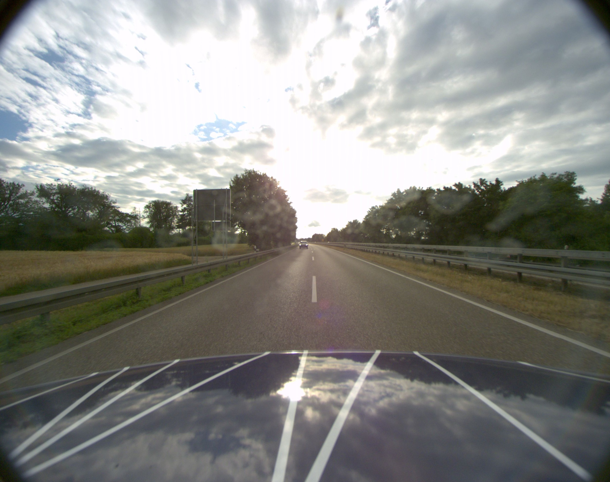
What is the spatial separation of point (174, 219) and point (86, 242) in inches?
1720

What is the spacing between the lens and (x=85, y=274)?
42.3 ft

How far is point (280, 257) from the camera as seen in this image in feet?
70.9

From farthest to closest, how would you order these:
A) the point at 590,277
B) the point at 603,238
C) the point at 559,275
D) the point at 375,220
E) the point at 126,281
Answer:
the point at 375,220 > the point at 603,238 > the point at 126,281 > the point at 559,275 > the point at 590,277

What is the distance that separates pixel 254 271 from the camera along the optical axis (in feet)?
38.8

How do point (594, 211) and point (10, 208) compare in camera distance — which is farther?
point (10, 208)

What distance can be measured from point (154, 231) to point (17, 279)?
4200 cm

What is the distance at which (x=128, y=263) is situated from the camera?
16073 mm

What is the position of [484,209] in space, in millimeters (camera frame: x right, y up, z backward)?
(19844, 3795, -23876)

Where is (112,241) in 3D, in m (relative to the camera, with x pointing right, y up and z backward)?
(-31.89, 0.29, -35.25)

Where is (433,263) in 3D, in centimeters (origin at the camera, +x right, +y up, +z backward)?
(769, -121, -1291)

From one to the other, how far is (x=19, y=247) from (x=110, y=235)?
967cm

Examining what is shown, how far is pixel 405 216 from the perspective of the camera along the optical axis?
130 feet

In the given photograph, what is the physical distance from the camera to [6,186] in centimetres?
3275

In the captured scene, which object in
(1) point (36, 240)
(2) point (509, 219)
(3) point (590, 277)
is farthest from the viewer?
(1) point (36, 240)

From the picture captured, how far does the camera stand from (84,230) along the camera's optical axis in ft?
113

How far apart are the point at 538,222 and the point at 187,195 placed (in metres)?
73.7

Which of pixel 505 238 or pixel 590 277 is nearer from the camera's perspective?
pixel 590 277

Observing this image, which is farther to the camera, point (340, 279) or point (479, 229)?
point (479, 229)

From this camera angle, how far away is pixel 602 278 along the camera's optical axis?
5.58 m

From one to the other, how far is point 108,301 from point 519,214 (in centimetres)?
2828

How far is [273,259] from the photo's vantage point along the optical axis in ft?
63.5

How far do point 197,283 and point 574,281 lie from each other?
12034 millimetres
